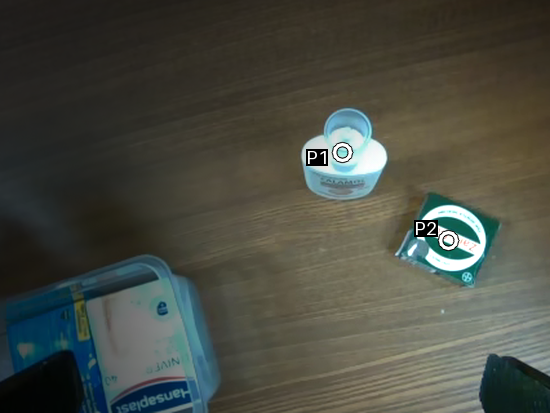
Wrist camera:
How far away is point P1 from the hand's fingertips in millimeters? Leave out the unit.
206
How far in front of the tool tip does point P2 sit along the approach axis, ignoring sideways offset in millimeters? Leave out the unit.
246
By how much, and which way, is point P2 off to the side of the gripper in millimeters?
132 right
